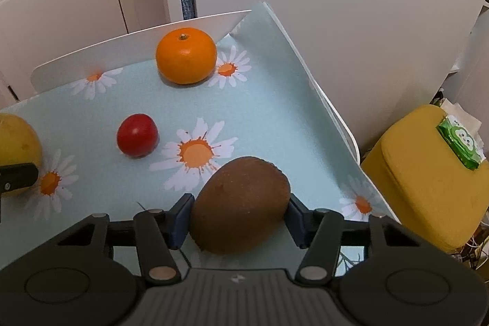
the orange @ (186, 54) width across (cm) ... 5.7
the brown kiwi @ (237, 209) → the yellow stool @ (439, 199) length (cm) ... 65.4
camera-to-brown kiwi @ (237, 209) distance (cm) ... 11.5
